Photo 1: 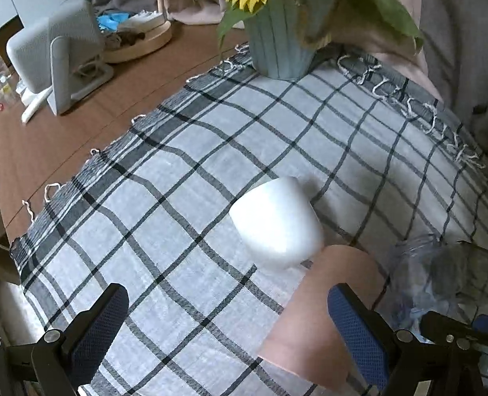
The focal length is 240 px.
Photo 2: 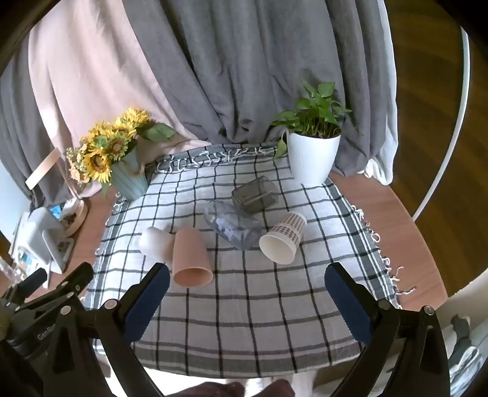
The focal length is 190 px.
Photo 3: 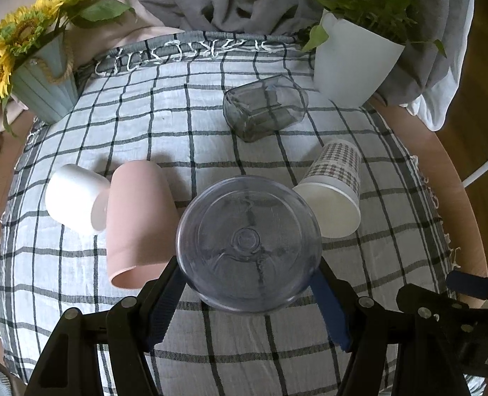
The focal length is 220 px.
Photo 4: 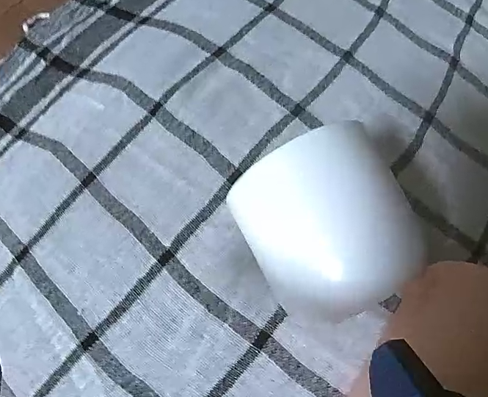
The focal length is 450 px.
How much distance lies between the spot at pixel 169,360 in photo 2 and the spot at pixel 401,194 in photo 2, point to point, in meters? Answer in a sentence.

The estimated distance from the spot at pixel 401,194 in photo 2 to the spot at pixel 169,360 in photo 2 is 0.696m.

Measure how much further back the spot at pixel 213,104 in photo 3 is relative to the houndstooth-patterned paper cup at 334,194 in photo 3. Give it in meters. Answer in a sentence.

Relative to the camera, the spot at pixel 213,104 in photo 3 is deeper than the houndstooth-patterned paper cup at 334,194 in photo 3 by 0.131m.

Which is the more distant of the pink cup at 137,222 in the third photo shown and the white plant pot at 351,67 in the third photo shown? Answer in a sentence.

Ranking the pink cup at 137,222 in the third photo shown and the white plant pot at 351,67 in the third photo shown by depth, the farther comes out as the white plant pot.

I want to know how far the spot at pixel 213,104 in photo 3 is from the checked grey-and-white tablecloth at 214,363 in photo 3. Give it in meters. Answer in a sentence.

The vector from the spot at pixel 213,104 in photo 3 to the checked grey-and-white tablecloth at 214,363 in photo 3 has a length of 0.323m.

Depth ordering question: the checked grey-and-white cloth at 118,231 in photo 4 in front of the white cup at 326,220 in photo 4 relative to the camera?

Nope

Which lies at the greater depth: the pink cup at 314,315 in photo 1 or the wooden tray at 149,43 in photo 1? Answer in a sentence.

Measured from the camera, the farther of the pink cup at 314,315 in photo 1 and the wooden tray at 149,43 in photo 1 is the wooden tray.

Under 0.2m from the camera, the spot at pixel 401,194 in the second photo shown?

Nope

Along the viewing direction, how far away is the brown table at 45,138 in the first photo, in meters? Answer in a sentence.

From where the picture was taken, the brown table at 45,138 in the first photo is about 0.308m away.

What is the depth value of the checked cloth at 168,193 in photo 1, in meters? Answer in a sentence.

The distance between the lens and the checked cloth at 168,193 in photo 1 is 0.251m.

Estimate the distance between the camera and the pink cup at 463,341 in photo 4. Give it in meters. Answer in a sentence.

The pink cup at 463,341 in photo 4 lies at roughly 0.137m from the camera.

